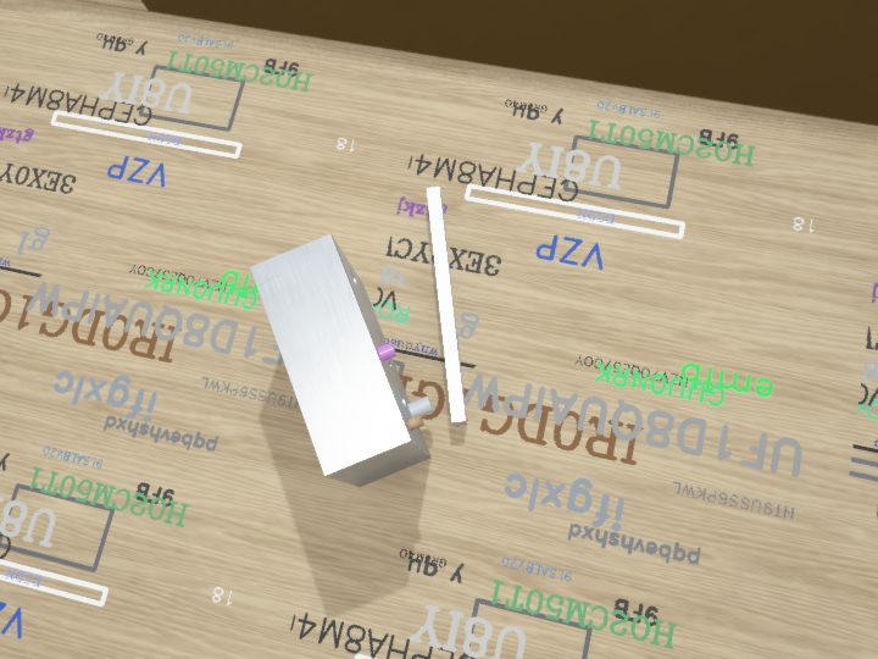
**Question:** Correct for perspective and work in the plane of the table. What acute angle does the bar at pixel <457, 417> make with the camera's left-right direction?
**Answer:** 84 deg.

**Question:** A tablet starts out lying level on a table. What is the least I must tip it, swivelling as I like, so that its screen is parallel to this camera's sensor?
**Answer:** 15 deg.

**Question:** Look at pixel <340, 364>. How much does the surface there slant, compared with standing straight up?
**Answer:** 90 deg.

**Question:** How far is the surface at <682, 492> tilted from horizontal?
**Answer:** 0 deg.

